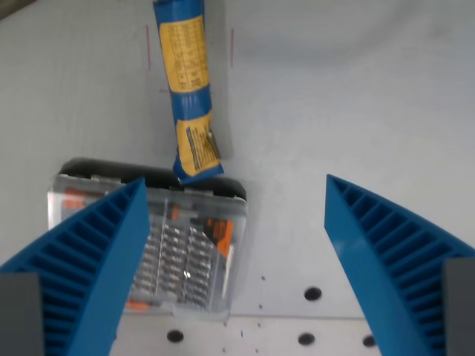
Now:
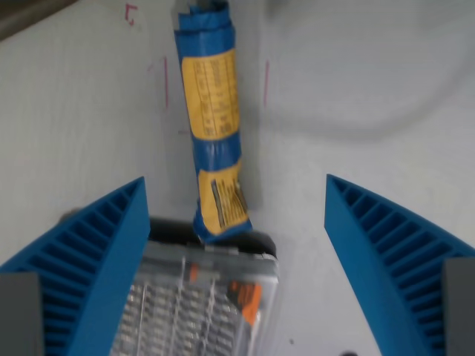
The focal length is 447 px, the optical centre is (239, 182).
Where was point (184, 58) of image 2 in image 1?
[161, 24]
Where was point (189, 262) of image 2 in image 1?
[171, 203]
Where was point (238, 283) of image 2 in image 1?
[213, 220]
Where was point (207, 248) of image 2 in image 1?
[186, 190]
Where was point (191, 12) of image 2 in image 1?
out of view
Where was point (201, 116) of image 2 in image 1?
[176, 72]
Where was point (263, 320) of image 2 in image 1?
[235, 253]
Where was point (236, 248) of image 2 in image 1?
[211, 192]
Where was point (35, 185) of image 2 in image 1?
[40, 137]
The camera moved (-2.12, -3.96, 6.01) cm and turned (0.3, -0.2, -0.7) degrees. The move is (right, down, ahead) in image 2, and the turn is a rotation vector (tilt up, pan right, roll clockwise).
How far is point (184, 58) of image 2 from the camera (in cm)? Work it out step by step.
Same point in image 1: (161, 24)
Lens distortion: small
Without the rotation = (161, 24) rotated by (-0.3, 0.2, 0.7) degrees = (165, 26)
Disparity in y = 26 - 58 = -32 px
Pixels from centre = 26 - 182 = -156 px
Depth = (focal length * move down - pixels from centre * move ahead) / disparity = (447 * (-3.96) - (-156) * 6.01) / (-32) = (-1770.12 - (-937.56)) / (-32) = -832.56 / (-32) = 26.0 cm
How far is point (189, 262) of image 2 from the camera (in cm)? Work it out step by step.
Same point in image 1: (171, 203)
Lens distortion: small
Without the rotation = (171, 203) rotated by (-0.3, 0.2, 0.7) degrees = (172, 205)
Disparity in y = 205 - 262 = -57 px
Pixels from centre = 205 - 182 = 23 px
Depth = (focal length * move down - pixels from centre * move ahead) / disparity = (447 * (-3.96) - 23 * 6.01) / (-57) = (-1770.12 - 138.23) / (-57) = -1908.35 / (-57) = 33.5 cm
